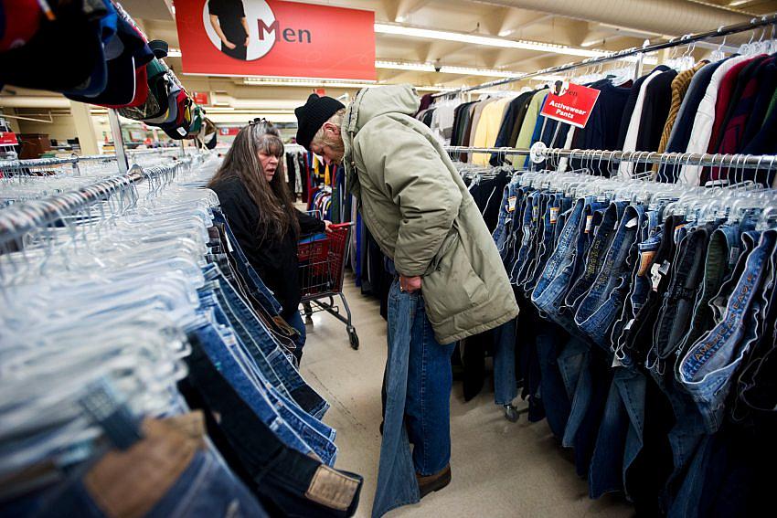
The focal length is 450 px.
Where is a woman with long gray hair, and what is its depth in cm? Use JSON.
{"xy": [266, 214], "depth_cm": 182.8}
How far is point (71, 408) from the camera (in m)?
0.562
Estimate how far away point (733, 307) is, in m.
1.152
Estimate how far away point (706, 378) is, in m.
1.146
